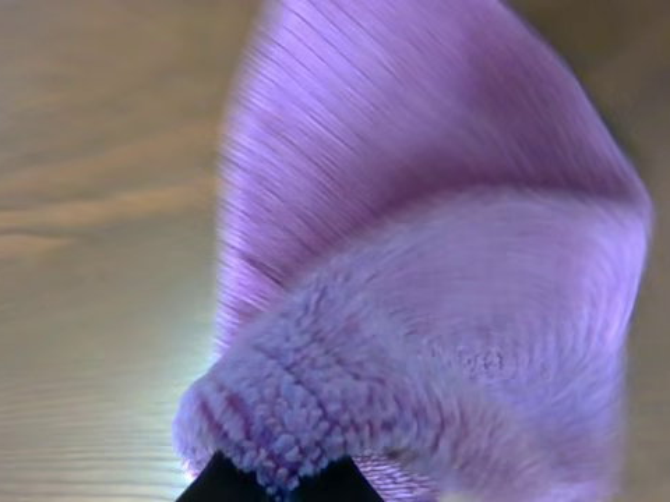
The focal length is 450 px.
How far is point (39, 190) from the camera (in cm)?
26.9
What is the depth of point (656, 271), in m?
0.181
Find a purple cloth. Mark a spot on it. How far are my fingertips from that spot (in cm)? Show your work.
Where the fingertips would meet: at (278, 414), depth: about 9.5 cm
Purple cloth: at (437, 214), depth: about 19.8 cm
Ahead = object depth - fingertip depth = 19.8 - 9.5 = 10.3 cm
Right of the fingertips: about 7.0 cm
Down from the fingertips: about -5.0 cm
Straight-line distance = sqrt(ahead^2 + right^2 + down^2) = sqrt(10.3^2 + 7.0^2 + (-5.0)^2) = 13.4 cm
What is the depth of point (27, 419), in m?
0.294
